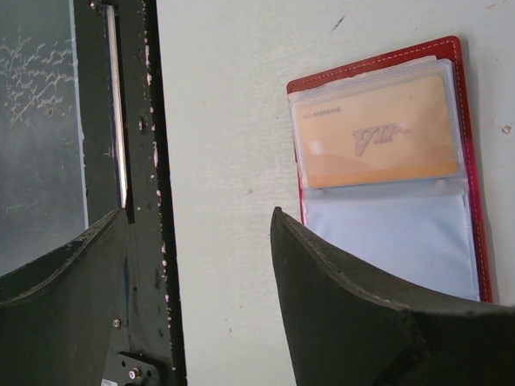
Input: Guess how far the gold card at (376, 137) is from the lens.
A. 6.9 centimeters B. 12.4 centimeters C. 22.3 centimeters
Output: C. 22.3 centimeters
Input: Guess how far the wallet at (389, 181) is from the lens.
A. 22.1 centimeters B. 5.8 centimeters C. 11.3 centimeters
Output: A. 22.1 centimeters
Input: will need to grip the gold card at (376, 137), how wide is it
A. 9.1 centimeters B. 5.4 centimeters C. 25.6 centimeters D. 15.3 centimeters
Output: B. 5.4 centimeters
Input: Give me a length estimate for the gold card at (376, 137).
A. 13.7 centimeters B. 8.7 centimeters
Output: B. 8.7 centimeters
